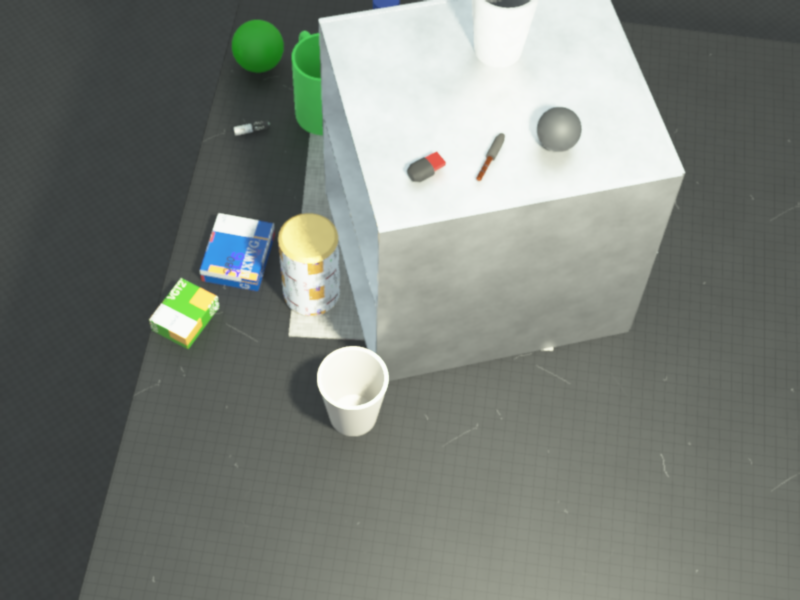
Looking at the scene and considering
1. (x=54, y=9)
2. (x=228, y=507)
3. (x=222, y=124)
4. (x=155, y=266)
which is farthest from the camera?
(x=54, y=9)

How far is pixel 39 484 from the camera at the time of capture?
86.33 inches

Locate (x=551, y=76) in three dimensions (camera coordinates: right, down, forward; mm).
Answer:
(154, -227, 1374)

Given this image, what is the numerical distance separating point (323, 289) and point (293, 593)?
1.121 ft

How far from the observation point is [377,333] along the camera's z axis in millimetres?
1435

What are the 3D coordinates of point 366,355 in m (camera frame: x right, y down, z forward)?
(-0.036, 0.060, 1.459)

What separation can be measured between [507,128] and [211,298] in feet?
1.40

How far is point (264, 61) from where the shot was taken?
1.73 meters

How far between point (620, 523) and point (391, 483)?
0.25 meters

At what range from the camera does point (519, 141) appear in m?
1.33

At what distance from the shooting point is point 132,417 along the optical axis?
4.942ft

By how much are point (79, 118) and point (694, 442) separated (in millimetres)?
1514

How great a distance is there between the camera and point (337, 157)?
59.16 inches

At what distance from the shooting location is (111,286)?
2.39 m

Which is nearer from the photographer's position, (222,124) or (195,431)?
(195,431)

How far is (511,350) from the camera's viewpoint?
1546 millimetres

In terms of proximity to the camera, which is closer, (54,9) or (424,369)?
(424,369)
